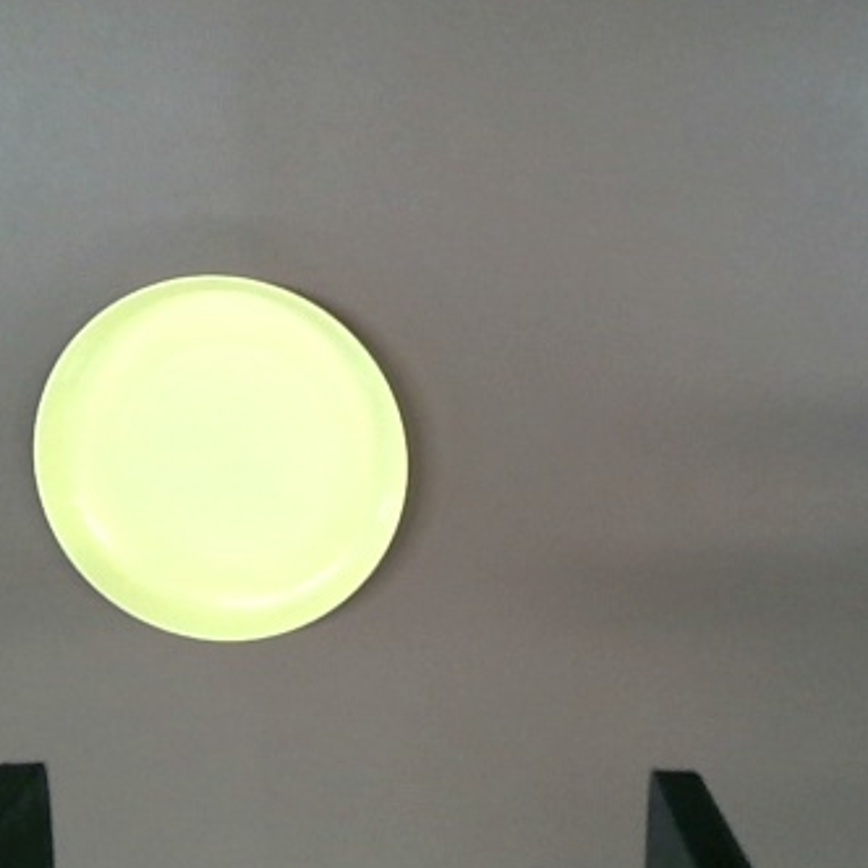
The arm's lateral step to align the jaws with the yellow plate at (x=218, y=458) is 9.2cm to the left.
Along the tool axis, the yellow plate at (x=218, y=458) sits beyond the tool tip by 35.3cm.
